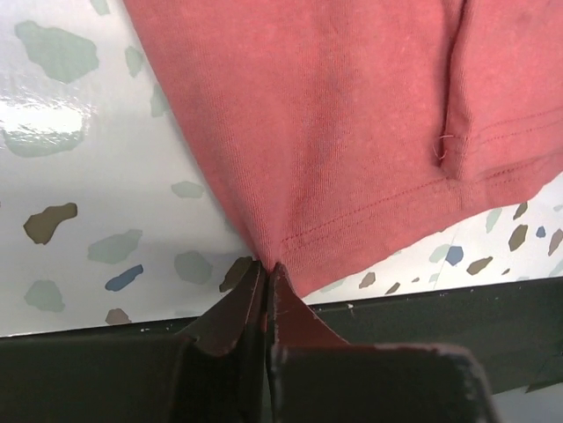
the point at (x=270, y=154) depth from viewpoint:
13 cm
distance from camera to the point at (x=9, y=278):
12 cm
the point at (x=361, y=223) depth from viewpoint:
16 cm
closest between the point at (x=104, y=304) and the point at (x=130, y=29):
the point at (x=130, y=29)
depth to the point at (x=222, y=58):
11 cm
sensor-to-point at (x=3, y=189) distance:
11 cm
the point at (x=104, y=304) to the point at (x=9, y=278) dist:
3 cm
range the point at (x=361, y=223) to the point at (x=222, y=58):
9 cm
